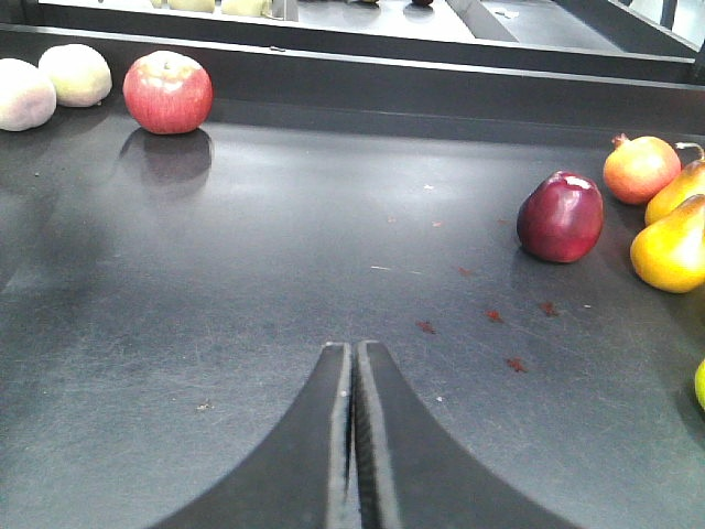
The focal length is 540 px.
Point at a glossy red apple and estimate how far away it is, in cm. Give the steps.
Position in the image: (167, 88)
Edge pixels: (168, 51), (168, 133)
Apparent size = 133 - 51 = 82 px
Actual size ≈ 9.8 cm
Depth = focal length × actual size / apparent size = 540 × 9.8 / 82 = 64.5 cm
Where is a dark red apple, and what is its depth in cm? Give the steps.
Position in the image: (562, 215)
Edge pixels: (547, 259), (575, 174)
Apparent size = √((575 - 547)² + (259 - 174)²) = 89 px
Actual size ≈ 8.5 cm
Depth = focal length × actual size / apparent size = 540 × 8.5 / 89 = 51.6 cm
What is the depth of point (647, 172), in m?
0.62
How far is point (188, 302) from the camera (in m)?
0.45
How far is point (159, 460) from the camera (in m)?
0.34
